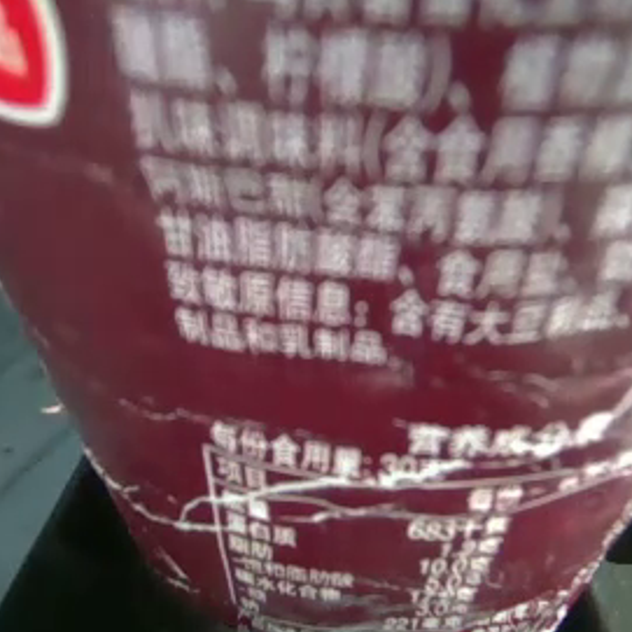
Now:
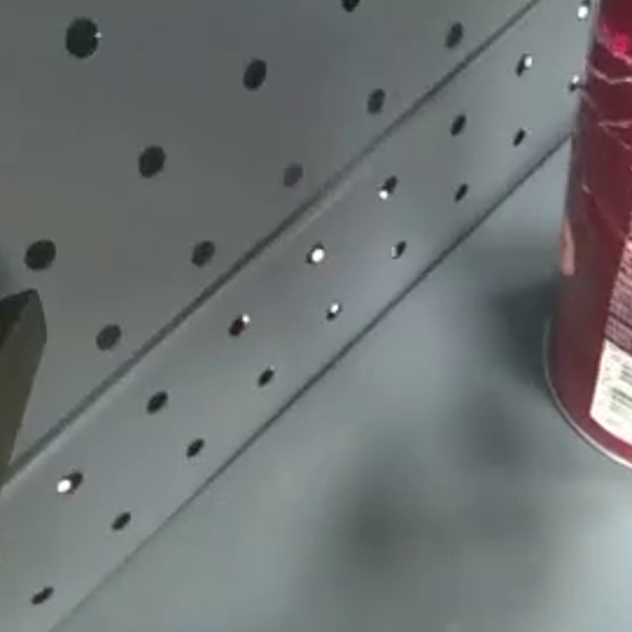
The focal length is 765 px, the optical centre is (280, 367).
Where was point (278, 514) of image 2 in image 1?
[12, 545]
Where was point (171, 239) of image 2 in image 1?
out of view
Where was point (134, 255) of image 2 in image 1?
out of view
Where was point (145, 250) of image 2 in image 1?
out of view
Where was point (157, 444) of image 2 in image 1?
out of view
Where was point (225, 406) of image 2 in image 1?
out of view
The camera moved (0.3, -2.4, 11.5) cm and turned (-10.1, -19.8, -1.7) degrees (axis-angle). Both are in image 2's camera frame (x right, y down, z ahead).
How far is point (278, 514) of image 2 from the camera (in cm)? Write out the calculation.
In image 1: (12, 545)
Lens distortion: small
Corrected for the turn = (12, 545) rotated by (10.1, 19.8, 1.7) degrees = (287, 396)
Shift in y = 396 - 514 = -118 px
Pixels from centre = 396 - 367 = 29 px
Depth = (focal length * move down - pixels from centre * move ahead) / shift = (765 * (-2.4) - 29 * 11.5) / (-118) = (-1836 - 333.5) / (-118) = -2169.5 / (-118) = 18.4 cm
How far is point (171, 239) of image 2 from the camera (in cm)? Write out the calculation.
In image 1: out of view, so can't triangulate
Depth: about 14.4 cm
